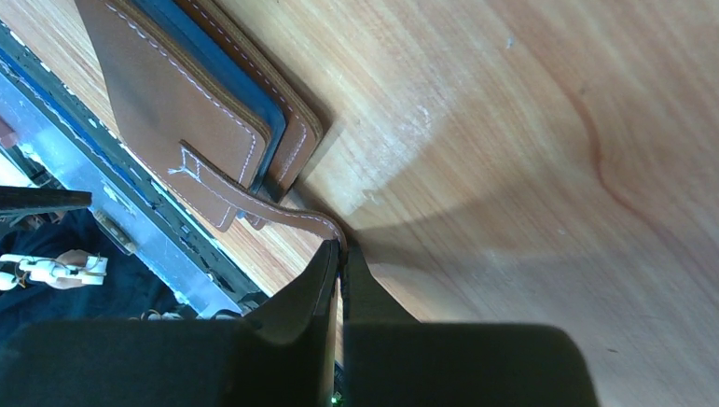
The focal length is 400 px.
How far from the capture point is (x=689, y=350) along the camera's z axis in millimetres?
84

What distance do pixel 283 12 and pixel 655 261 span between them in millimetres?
93

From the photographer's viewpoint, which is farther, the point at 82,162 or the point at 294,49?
the point at 82,162

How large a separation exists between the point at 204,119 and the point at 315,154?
3.3cm

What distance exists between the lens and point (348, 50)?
87mm

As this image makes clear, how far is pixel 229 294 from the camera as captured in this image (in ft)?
1.164

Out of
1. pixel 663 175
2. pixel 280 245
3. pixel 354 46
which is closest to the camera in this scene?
pixel 663 175

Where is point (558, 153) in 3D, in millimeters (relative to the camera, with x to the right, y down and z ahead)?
(36, -9, 72)

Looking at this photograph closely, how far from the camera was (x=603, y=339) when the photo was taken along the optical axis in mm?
99

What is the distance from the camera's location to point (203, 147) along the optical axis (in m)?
0.126

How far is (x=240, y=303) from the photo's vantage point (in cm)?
34.6

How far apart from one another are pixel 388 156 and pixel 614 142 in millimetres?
51

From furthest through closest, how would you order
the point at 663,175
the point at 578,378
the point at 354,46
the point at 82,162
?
1. the point at 82,162
2. the point at 354,46
3. the point at 663,175
4. the point at 578,378

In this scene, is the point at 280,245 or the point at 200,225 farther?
the point at 200,225

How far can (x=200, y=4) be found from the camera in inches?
3.87

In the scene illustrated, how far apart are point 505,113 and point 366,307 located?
4.7cm

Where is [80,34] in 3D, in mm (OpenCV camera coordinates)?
(-126, -77, 178)

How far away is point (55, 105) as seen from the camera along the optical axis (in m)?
0.307

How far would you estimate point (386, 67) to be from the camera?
0.083 meters

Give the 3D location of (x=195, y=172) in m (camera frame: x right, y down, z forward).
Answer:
(-0.059, -0.011, 0.144)

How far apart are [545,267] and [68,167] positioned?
1.895ft

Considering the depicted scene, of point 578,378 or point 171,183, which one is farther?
point 171,183

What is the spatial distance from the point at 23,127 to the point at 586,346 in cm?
64.9
